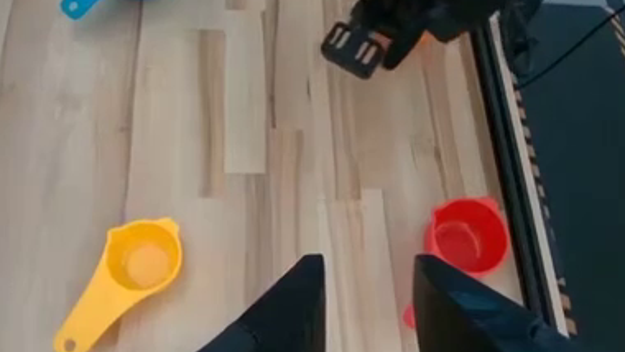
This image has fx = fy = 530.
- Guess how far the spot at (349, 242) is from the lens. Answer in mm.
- About 531 millimetres.
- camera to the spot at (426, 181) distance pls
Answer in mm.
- About 568 millimetres.
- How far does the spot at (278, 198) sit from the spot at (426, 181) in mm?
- About 159 millimetres.
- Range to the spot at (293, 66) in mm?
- About 603 millimetres.
